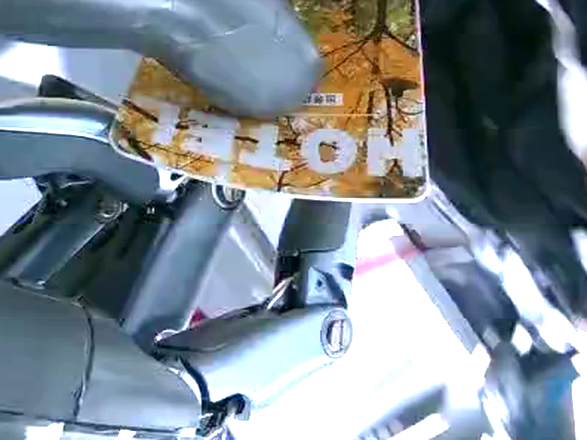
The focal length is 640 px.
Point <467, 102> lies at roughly 0.82 m from the camera.
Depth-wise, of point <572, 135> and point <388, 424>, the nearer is point <572, 135>.
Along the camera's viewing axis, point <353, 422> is 4.40 m out.
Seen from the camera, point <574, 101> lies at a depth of 0.79 m.
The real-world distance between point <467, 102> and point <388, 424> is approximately 3.94 m.
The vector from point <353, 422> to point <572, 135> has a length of 3.90 m.
